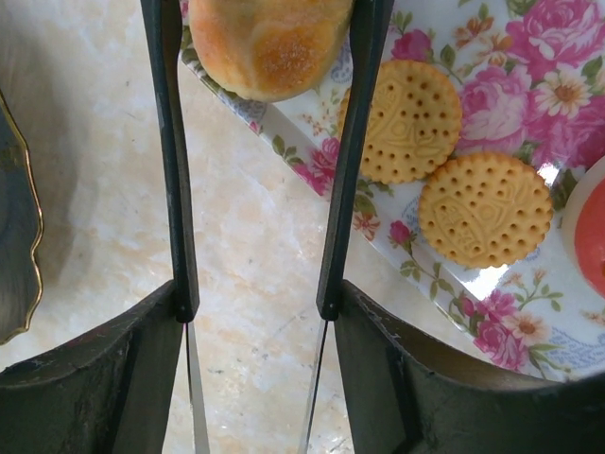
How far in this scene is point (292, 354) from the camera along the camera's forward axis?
23.6 centimetres

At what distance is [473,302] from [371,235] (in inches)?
2.19

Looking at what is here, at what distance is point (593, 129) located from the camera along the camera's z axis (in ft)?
0.510

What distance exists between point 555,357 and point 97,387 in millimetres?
193

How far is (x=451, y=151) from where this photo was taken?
0.163 m

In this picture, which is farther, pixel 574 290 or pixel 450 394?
pixel 574 290

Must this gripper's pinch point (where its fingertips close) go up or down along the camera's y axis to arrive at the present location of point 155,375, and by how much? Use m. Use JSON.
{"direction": "down", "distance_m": 0.017}

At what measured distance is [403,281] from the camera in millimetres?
201

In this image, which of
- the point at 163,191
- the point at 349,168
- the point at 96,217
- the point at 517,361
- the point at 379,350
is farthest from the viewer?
the point at 96,217

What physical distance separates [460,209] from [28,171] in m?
0.211

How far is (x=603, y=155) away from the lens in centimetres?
15.7

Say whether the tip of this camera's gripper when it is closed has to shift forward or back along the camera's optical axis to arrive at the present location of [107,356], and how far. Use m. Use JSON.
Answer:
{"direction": "back", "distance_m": 0.073}

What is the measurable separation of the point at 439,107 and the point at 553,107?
0.134 feet

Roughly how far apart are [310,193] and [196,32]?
0.087 m

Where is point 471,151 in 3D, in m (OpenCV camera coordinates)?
(0.067, -0.030, 0.170)

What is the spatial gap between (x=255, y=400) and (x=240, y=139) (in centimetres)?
16.4

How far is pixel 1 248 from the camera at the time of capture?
27.5 centimetres

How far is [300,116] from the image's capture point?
0.616ft

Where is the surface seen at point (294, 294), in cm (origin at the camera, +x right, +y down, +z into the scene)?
(-0.5, 3.7, 22.3)

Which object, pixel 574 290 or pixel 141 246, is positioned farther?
pixel 141 246

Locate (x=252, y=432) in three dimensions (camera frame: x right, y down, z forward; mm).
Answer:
(-33, 137, 268)

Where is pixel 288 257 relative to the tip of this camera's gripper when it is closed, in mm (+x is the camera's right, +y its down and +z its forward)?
(8, -5, 69)

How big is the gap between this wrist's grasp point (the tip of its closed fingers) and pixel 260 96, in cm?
7.4

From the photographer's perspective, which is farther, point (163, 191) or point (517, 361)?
point (163, 191)

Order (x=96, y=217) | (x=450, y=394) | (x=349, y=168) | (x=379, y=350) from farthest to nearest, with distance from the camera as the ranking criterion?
(x=96, y=217) > (x=349, y=168) > (x=379, y=350) > (x=450, y=394)

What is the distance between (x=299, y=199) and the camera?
20.4 centimetres

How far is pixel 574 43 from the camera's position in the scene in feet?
0.489
